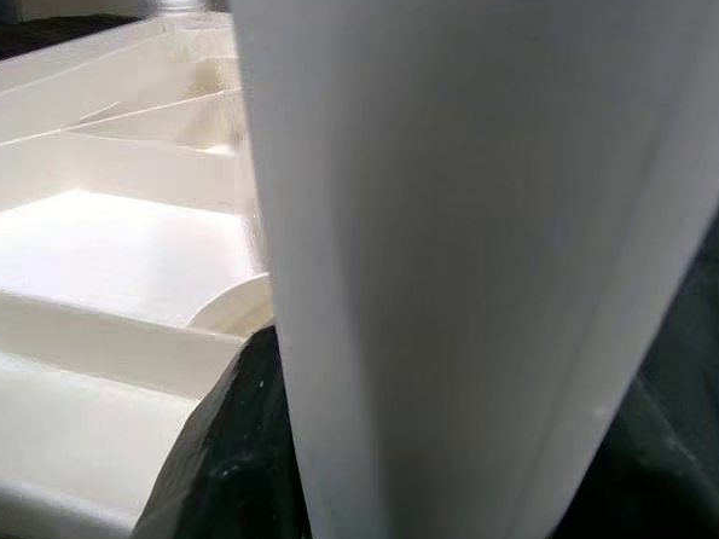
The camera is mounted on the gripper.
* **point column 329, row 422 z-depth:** 5.6 cm
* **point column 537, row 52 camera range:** 3.8 cm
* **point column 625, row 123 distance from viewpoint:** 4.1 cm
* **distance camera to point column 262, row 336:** 7.1 cm
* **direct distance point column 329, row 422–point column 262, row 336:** 2.0 cm
